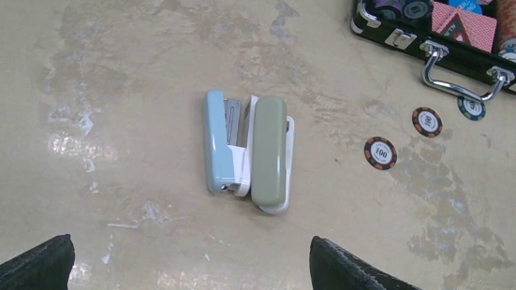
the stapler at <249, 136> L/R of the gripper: right
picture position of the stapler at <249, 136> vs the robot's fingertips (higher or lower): higher
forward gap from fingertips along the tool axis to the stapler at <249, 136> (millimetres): 206
